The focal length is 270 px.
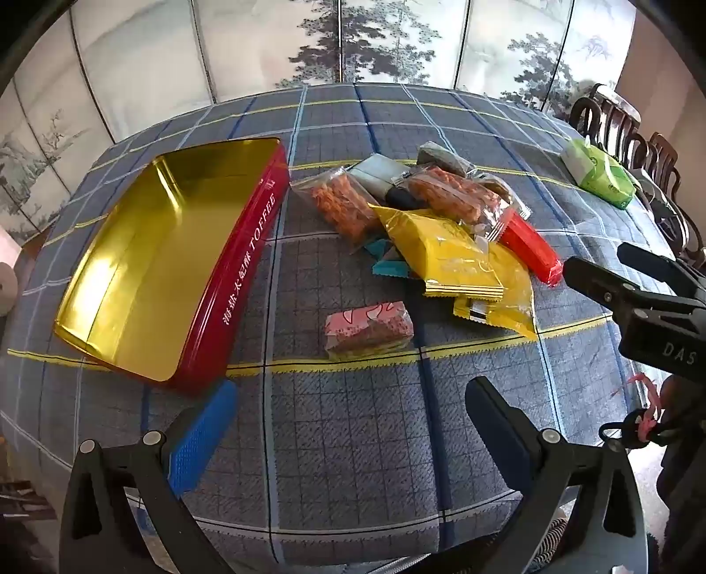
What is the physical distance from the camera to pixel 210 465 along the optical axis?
13.5 centimetres

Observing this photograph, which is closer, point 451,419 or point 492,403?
point 492,403

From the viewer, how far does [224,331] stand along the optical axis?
162 mm

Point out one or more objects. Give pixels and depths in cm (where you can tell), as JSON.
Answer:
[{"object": "green tissue pack", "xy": [600, 172]}, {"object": "red toffee tin", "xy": [247, 270], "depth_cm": 18.9}, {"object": "small pink packet", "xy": [369, 329], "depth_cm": 15.0}, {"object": "red packet", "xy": [530, 247], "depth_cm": 19.2}]

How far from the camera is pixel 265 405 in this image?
15.7 centimetres

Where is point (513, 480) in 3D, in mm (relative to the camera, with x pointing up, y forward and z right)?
(-56, 59, 50)

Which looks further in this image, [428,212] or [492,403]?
[428,212]

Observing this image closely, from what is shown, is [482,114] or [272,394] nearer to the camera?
[272,394]

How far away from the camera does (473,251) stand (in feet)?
0.565

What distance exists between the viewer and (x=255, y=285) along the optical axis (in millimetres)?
200

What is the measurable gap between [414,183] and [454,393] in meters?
0.171

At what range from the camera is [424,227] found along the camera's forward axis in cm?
16.6

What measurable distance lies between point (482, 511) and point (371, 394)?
0.360ft

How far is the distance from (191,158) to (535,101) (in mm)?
1431

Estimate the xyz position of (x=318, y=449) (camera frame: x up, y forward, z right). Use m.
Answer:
(-0.089, 0.143, -0.020)

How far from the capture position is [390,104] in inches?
14.77

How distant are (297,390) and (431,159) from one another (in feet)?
0.787

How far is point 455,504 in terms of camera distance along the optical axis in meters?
0.120
